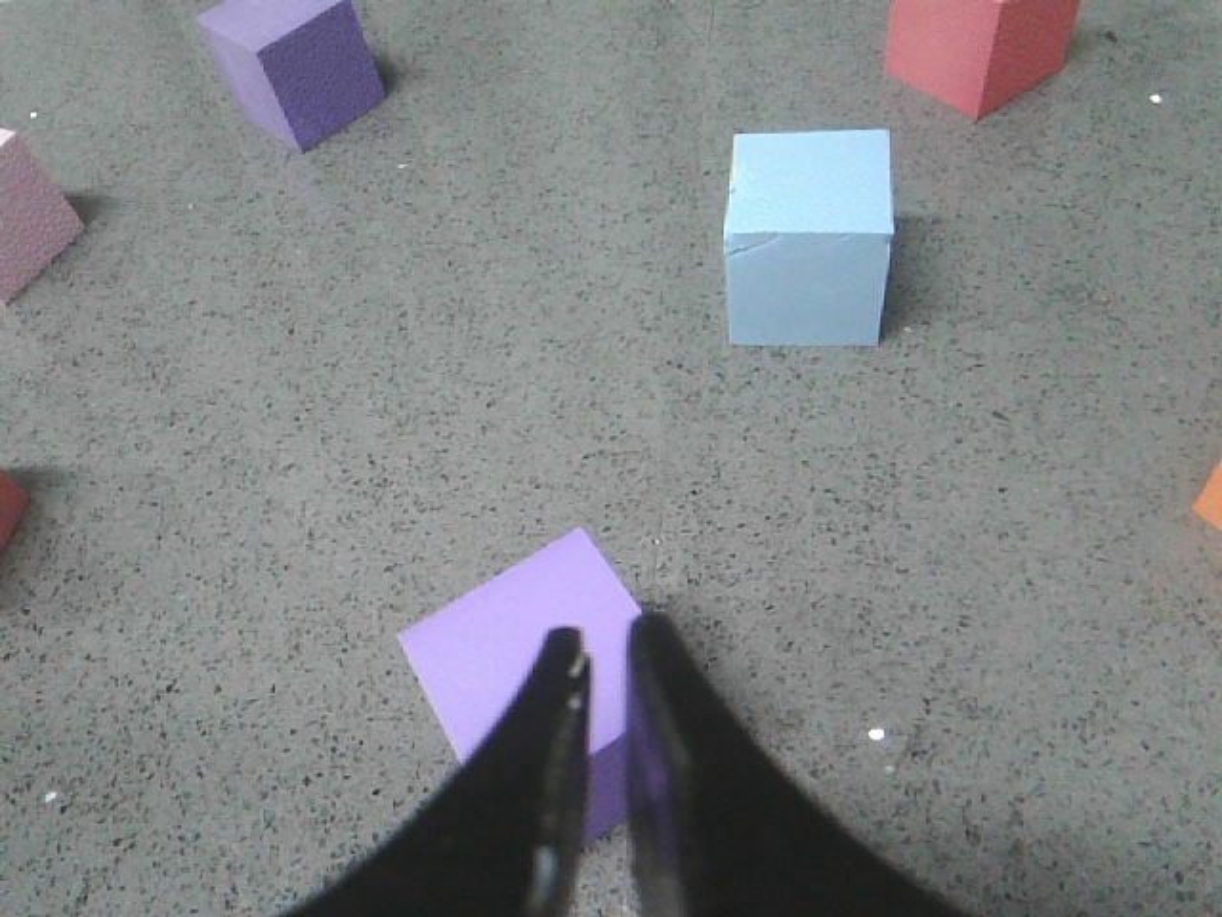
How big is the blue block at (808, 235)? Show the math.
Physical size ≈ 8.2 cm
Edge pixels: (808, 132), (808, 342)
Size in the image = 342 - 132 = 210 px
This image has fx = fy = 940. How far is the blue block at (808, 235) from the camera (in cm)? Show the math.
Distance = focal length · physical size / size in the image = 940 · 8.2 / 210 = 36.7 cm
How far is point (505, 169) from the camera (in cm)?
48.3
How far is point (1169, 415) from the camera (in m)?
0.34
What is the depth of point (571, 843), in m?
0.07
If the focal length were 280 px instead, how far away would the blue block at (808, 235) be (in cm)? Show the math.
Distance = focal length · physical size / size in the image = 280 · 8.2 / 210 = 10.9 cm
